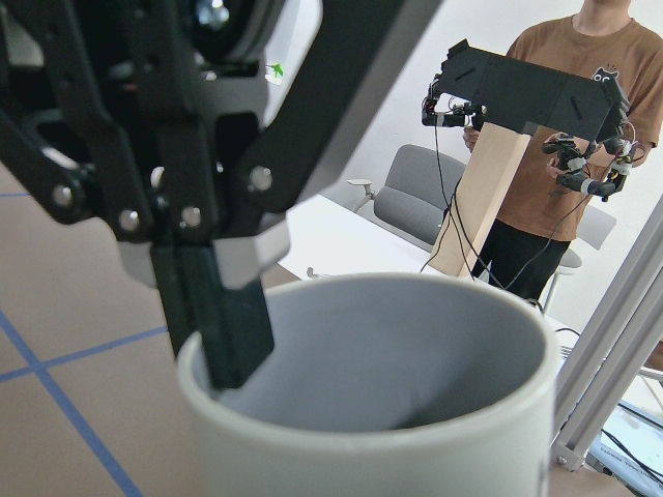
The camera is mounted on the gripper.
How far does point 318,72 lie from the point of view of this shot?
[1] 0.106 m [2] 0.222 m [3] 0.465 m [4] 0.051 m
1
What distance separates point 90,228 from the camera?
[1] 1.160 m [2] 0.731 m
2
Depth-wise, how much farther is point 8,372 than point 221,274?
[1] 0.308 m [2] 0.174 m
1
